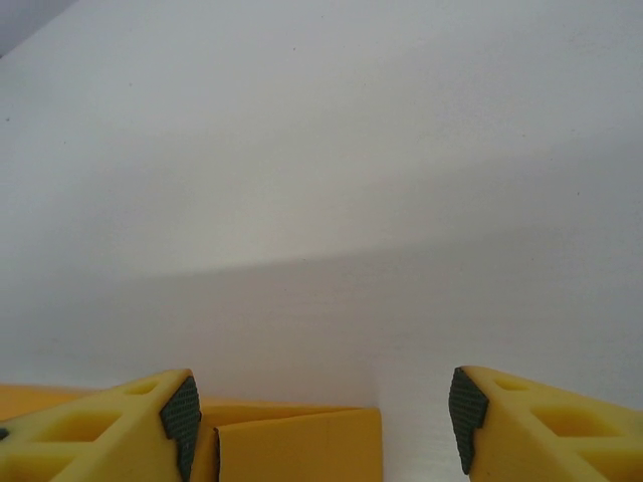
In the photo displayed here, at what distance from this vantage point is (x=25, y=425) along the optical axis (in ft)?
0.218

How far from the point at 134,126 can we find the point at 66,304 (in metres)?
0.166

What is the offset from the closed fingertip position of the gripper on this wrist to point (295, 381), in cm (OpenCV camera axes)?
(-1.5, 3.6, 10.5)

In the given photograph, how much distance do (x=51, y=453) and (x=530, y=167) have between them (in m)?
0.185

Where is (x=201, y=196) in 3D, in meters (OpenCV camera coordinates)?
(-0.086, -0.031, 0.277)

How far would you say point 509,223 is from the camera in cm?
16.9

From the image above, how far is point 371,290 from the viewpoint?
0.192m

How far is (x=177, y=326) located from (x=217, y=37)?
0.237 metres

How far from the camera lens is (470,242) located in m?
0.175

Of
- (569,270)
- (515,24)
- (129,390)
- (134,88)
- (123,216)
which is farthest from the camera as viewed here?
(134,88)

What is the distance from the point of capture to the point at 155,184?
31.1 cm

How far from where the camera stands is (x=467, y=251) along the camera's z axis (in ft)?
0.573

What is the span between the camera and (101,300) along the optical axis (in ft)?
0.992

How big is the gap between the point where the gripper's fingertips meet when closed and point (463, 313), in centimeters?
9.5

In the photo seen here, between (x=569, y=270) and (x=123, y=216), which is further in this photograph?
(x=123, y=216)

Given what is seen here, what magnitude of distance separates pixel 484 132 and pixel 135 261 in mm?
254

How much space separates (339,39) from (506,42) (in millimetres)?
106

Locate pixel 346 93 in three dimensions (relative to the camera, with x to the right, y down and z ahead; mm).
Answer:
(14, -89, 237)

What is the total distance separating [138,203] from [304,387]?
0.692ft

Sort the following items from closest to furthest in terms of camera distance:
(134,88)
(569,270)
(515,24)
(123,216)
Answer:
1. (569,270)
2. (515,24)
3. (123,216)
4. (134,88)

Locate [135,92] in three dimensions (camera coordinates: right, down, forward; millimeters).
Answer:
(-180, -140, 371)

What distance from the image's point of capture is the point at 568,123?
0.169m

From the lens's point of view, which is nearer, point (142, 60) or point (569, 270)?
point (569, 270)

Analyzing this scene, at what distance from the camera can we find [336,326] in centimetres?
19.6

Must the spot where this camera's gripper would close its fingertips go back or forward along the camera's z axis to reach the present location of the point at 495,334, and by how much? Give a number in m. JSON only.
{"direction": "forward", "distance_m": 0.066}

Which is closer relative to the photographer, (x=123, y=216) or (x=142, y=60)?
(x=123, y=216)

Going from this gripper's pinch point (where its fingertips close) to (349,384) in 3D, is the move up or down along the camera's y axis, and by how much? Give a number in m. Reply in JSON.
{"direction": "down", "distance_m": 0.032}
